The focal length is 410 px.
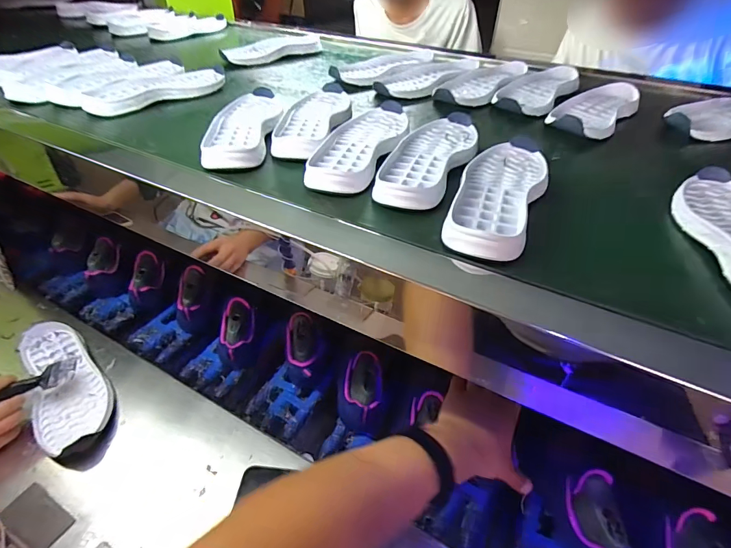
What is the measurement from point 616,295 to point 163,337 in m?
0.737

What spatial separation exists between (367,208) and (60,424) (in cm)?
56.6

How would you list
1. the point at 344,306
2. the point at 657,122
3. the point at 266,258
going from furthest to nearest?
1. the point at 266,258
2. the point at 344,306
3. the point at 657,122

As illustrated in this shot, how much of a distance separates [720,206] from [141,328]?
89.1 centimetres

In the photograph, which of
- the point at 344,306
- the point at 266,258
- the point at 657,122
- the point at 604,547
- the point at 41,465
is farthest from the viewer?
the point at 266,258

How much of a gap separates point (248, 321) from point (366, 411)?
27.1 centimetres

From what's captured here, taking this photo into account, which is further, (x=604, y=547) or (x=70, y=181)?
(x=70, y=181)

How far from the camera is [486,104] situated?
62.8 cm

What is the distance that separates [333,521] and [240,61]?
806mm

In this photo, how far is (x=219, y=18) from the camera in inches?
44.01

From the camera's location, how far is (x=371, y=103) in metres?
0.664

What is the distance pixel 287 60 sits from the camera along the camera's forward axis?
33.60 inches

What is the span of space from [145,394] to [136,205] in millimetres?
540

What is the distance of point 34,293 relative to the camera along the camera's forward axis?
87.3cm

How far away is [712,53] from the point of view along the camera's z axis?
1.027m

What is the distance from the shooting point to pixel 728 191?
0.422 meters

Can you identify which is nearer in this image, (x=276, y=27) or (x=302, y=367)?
(x=302, y=367)

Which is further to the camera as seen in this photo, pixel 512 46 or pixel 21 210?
pixel 512 46

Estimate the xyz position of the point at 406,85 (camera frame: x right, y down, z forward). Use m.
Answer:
(0.071, -0.325, 0.701)

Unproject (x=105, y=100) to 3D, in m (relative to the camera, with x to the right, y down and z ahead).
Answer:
(-0.384, -0.255, 0.600)

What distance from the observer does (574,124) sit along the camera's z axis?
20.71 inches

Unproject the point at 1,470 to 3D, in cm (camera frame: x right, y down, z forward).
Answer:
(-49.2, 26.6, 54.9)

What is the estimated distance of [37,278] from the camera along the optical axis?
91.9 cm
